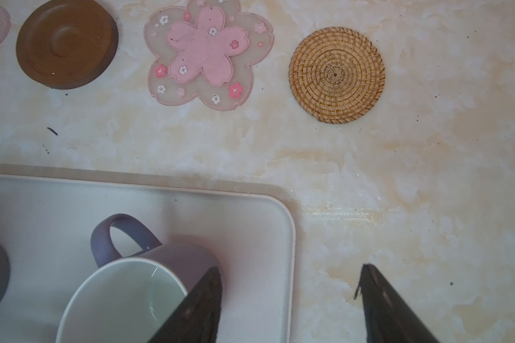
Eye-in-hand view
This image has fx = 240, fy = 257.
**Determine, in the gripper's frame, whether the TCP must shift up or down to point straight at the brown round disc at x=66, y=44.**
up

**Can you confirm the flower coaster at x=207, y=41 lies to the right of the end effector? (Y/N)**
N

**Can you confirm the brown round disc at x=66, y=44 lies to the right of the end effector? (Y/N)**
N

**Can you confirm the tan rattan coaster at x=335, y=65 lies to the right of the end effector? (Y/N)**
Y

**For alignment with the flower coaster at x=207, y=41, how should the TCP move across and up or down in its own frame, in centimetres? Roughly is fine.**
10 centimetres left and 6 centimetres up

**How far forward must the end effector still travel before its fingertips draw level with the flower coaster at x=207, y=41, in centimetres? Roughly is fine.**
24 centimetres

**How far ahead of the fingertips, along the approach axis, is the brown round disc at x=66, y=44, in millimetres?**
235 millimetres

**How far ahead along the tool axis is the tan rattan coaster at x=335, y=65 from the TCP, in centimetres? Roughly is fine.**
22 centimetres

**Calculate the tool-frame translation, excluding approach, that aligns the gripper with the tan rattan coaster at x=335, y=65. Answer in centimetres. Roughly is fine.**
5 centimetres right and 4 centimetres up

